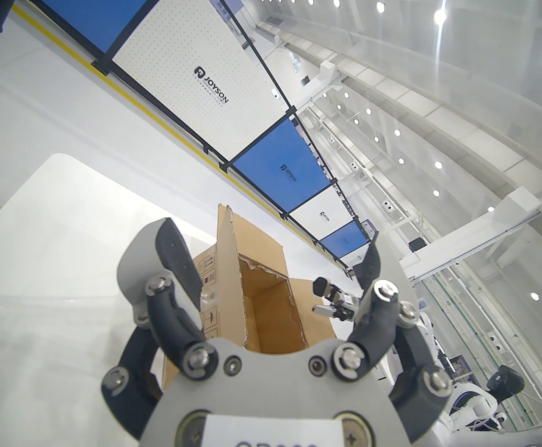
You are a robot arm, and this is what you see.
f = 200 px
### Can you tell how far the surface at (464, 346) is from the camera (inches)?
212.8 inches or so.

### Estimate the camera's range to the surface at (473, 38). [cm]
That's 317.7 centimeters.

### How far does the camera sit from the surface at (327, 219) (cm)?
About 396.3 centimeters from the camera.

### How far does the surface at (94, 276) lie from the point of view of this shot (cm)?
35.5 centimeters.

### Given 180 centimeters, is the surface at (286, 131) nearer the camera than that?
No

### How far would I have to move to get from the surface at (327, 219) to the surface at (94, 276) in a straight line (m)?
About 3.856 meters, straight-line.

